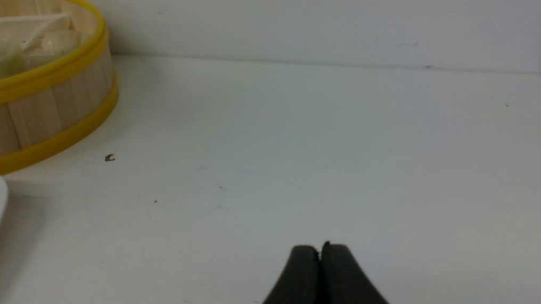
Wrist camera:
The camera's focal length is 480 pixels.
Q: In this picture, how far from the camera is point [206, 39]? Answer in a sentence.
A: The depth of point [206, 39] is 548mm.
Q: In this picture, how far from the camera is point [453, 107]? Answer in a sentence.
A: The depth of point [453, 107] is 470mm.
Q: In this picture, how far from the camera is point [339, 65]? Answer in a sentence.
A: The depth of point [339, 65] is 548mm.
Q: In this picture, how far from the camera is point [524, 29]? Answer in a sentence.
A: The depth of point [524, 29] is 504mm.
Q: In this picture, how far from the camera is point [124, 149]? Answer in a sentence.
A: The depth of point [124, 149] is 415mm.
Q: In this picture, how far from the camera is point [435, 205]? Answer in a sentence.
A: The depth of point [435, 205] is 353mm.
